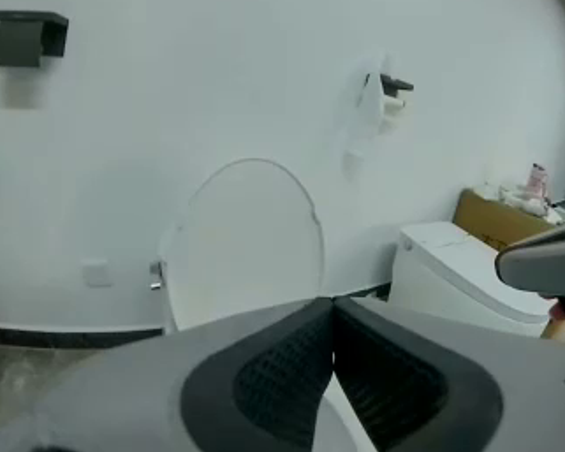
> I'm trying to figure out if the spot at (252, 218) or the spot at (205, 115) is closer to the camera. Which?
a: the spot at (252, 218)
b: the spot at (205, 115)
a
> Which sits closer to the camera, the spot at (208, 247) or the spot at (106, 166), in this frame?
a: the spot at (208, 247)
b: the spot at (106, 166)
a
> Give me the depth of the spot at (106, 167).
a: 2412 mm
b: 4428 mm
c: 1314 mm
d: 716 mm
d
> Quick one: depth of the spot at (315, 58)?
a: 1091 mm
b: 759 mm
b
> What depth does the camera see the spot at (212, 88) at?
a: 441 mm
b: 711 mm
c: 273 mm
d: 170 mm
b
